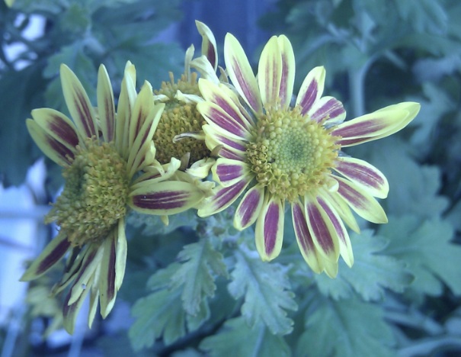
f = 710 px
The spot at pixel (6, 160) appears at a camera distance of 21cm.
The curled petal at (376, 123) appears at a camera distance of 14cm.
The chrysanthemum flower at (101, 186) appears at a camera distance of 14cm.
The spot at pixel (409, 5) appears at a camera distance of 19cm.
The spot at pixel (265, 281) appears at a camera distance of 15cm.
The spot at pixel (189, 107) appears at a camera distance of 13cm.
